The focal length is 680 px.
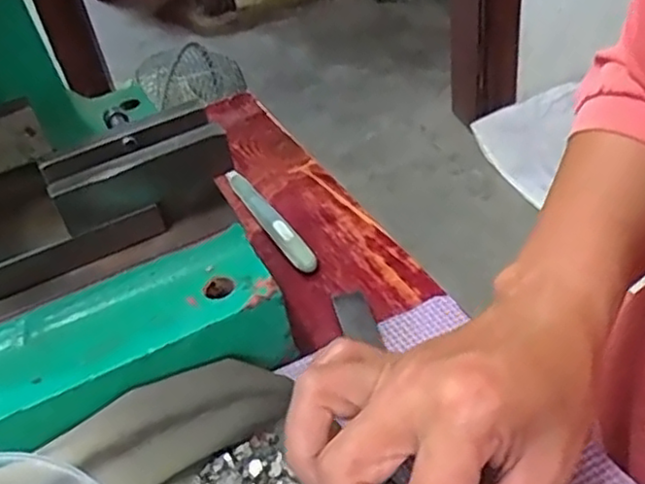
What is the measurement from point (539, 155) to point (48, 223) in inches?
55.23

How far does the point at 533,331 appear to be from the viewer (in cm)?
25.8

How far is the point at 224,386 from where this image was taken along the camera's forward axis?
1.021 ft

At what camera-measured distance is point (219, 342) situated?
1.048 feet

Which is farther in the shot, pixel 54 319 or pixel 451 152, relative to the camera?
pixel 451 152

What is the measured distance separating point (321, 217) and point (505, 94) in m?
1.305

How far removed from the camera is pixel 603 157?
1.107ft

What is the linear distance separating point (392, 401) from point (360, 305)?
0.406 ft

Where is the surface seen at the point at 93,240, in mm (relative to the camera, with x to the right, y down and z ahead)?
(-110, -1, 329)

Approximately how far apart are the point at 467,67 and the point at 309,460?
153.9 centimetres

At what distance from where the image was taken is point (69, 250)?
1.070ft

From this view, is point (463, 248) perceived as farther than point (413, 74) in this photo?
No

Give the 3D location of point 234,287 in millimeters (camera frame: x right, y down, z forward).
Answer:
(-42, 22, 327)

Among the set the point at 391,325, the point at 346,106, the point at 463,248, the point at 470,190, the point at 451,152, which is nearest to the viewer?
the point at 391,325

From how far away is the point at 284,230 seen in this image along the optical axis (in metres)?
0.426

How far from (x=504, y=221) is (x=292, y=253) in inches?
44.78

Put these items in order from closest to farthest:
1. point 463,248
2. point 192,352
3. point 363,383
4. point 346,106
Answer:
point 363,383 < point 192,352 < point 463,248 < point 346,106

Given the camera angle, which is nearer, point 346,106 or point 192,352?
point 192,352

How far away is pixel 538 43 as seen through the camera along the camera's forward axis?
154.1 centimetres

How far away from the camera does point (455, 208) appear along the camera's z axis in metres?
1.535

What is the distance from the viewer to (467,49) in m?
1.622

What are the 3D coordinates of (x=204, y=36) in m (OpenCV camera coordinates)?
(-0.403, -0.702, 2.340)

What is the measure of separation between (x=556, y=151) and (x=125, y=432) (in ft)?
4.779
